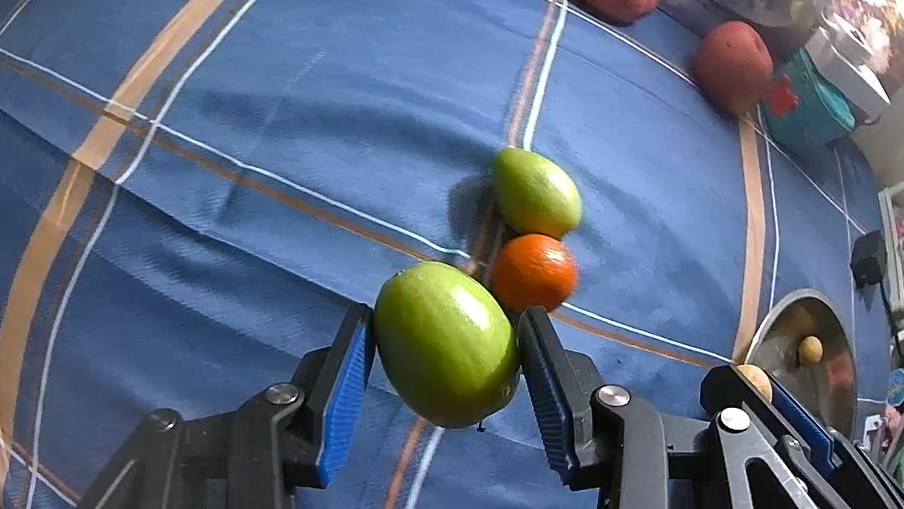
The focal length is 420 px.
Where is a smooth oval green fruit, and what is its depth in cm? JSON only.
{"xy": [444, 338], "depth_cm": 9.8}
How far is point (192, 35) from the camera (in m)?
0.214
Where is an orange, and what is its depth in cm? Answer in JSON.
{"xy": [535, 267], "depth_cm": 17.9}
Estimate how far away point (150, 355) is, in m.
0.152
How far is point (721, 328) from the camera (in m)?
0.226
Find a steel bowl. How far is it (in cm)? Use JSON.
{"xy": [782, 326], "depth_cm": 23.3}
